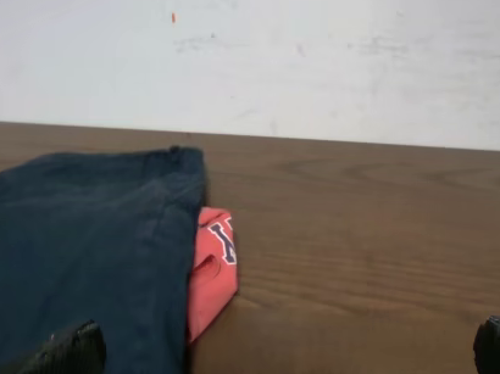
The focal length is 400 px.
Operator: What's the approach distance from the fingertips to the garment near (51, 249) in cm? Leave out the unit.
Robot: 17.7
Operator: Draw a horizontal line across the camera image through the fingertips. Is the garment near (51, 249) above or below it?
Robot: above
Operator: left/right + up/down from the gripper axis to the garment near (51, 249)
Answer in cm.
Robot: left 18.0 / down 9.1
